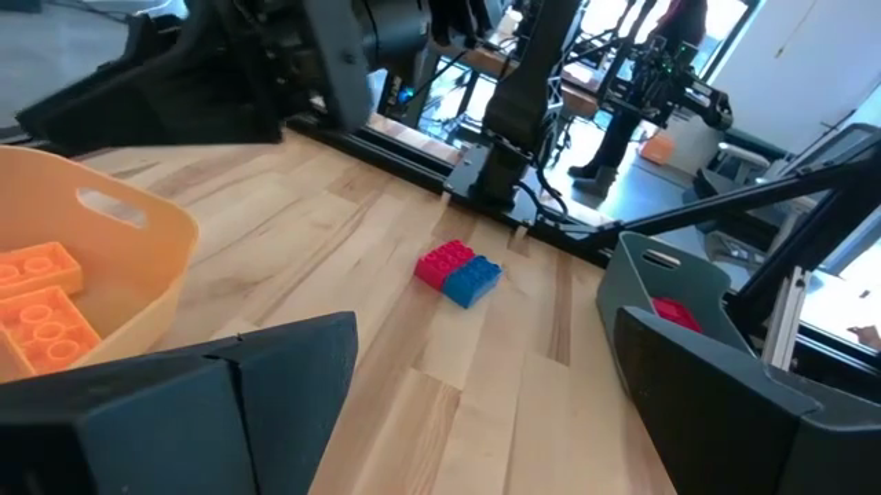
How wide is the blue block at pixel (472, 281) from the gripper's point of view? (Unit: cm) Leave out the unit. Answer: 3
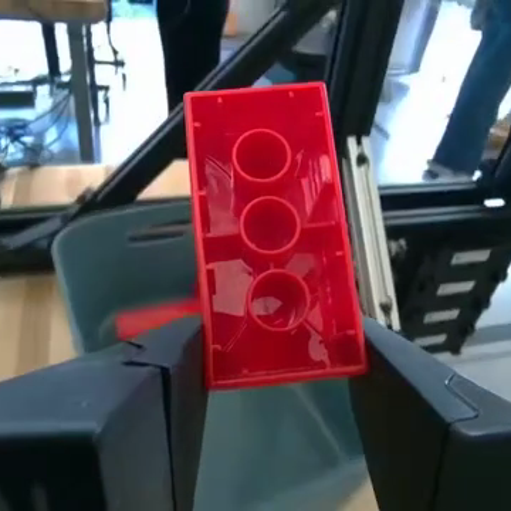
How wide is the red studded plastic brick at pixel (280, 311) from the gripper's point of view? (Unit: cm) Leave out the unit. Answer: 3
